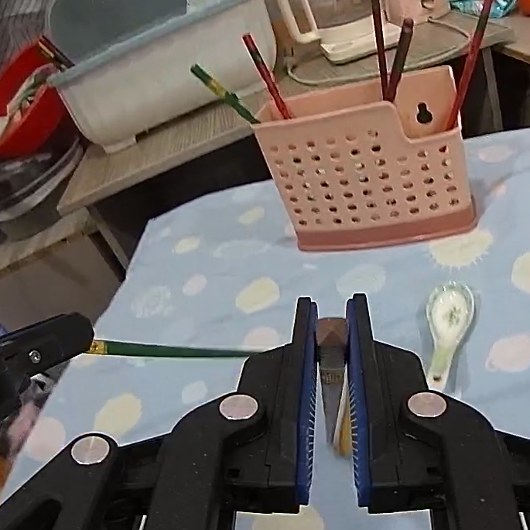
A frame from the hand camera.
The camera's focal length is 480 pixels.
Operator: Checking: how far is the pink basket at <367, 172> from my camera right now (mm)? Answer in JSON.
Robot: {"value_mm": 430}
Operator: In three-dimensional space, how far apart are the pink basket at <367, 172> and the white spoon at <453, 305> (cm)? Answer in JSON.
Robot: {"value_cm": 14.1}
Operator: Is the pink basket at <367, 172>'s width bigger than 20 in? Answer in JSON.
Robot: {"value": false}
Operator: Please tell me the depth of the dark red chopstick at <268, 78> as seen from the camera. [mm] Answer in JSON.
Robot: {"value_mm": 470}
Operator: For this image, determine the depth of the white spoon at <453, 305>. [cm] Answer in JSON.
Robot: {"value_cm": 36.5}
